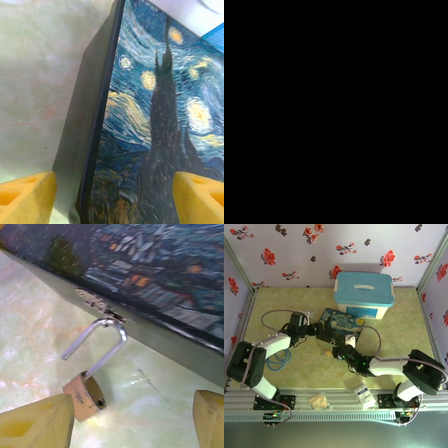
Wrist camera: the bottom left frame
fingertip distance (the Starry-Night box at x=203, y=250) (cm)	7.1
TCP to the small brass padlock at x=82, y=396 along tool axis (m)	0.053
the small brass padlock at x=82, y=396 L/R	left
